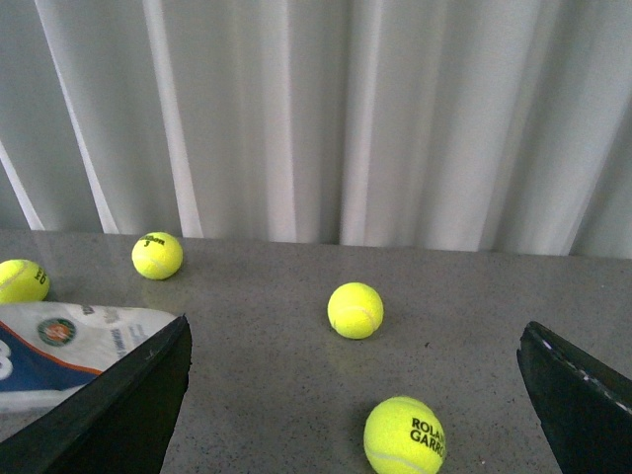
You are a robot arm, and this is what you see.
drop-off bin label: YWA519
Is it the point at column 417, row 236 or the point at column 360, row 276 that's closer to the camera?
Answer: point at column 360, row 276
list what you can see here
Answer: tennis balls, white and blue printed item, dark tabletop, grey curtain, black gripper fingers
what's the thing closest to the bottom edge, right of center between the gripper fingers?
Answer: It's a yellow-green tennis ball with dark lettering on it.
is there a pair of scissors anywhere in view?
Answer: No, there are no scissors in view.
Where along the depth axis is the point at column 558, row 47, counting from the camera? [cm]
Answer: 53.8
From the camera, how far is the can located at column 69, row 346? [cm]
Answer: 33.0
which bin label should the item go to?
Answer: It should go to the bin labelled YWA519.
